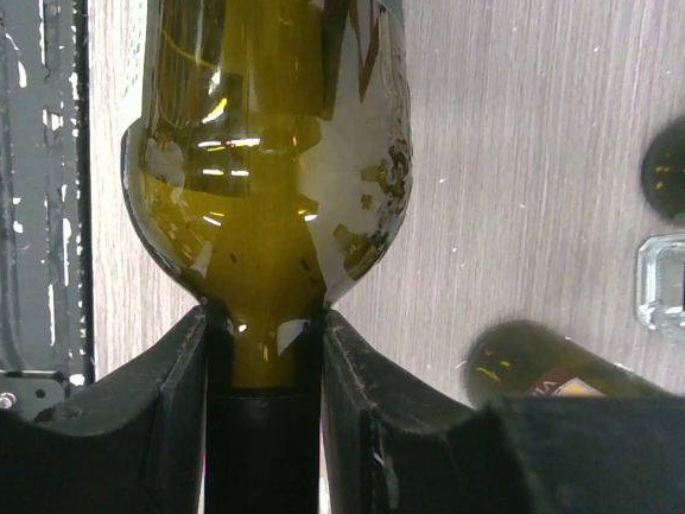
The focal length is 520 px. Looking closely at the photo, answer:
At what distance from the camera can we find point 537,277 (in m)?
0.354

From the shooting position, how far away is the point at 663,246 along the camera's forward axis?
34.9 cm

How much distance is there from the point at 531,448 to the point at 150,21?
0.115 metres

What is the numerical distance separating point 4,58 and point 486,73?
0.283 m

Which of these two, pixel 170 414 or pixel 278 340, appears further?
pixel 278 340

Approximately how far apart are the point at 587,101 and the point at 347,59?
27.6cm

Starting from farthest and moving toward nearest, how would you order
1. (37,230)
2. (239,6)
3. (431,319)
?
(431,319), (37,230), (239,6)

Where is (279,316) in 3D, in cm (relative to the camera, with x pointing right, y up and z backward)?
(-1.5, -1.4, -11.9)

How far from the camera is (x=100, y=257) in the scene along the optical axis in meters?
0.298

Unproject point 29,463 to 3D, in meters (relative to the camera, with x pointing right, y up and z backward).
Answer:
(-0.027, -0.018, -0.041)

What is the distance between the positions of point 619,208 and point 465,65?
0.453 ft

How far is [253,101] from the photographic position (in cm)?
10.6

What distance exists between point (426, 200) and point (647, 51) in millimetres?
162

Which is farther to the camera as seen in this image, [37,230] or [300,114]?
[37,230]

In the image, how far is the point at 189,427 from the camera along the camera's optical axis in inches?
4.02

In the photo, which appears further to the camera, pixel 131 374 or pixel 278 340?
pixel 278 340

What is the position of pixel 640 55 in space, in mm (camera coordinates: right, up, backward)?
(181, 124, -340)

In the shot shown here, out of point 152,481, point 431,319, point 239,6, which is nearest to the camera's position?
point 152,481

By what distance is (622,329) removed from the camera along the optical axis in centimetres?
37.3

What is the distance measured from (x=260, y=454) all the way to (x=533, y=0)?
314mm

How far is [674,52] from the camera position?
1.127 feet

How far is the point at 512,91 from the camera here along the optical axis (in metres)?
0.329

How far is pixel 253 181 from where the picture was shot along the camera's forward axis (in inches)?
4.24
